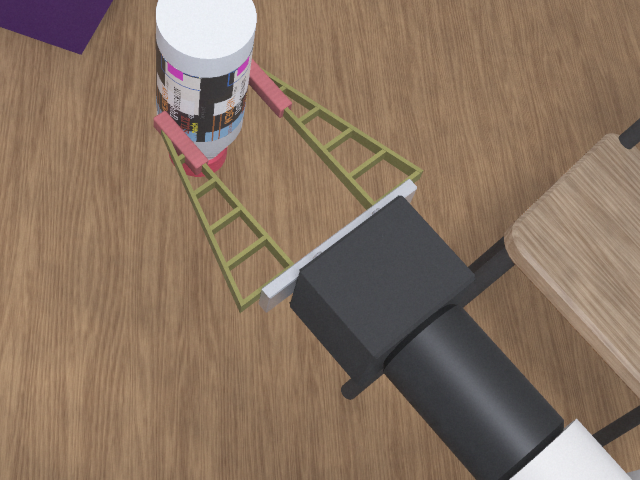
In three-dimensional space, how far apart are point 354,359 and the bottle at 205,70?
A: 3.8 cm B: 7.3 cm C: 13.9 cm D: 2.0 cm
C
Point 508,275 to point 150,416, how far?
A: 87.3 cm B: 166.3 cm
A
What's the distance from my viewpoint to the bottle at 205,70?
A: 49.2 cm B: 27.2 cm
A
